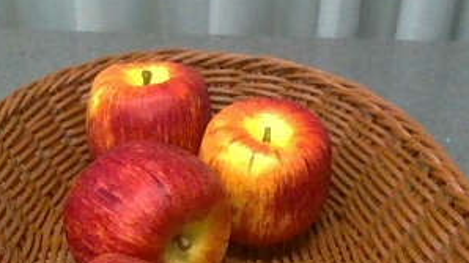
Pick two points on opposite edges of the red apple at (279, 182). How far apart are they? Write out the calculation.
Actual size ≈ 7.2 cm
Edge pixels: (247, 99), (299, 234)
Size in pixels = √((299 - 247)² + (234 - 99)²) = 145 px
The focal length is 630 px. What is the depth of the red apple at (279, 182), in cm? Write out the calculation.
Depth = focal length · actual size / size in pixels = 630 · 7.2 / 145 = 31.3 cm
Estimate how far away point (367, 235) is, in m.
0.320
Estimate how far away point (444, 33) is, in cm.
63.7
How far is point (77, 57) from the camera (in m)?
0.567
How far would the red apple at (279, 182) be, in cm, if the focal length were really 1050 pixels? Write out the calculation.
Depth = focal length · actual size / size in pixels = 1050 · 7.2 / 145 = 52.1 cm
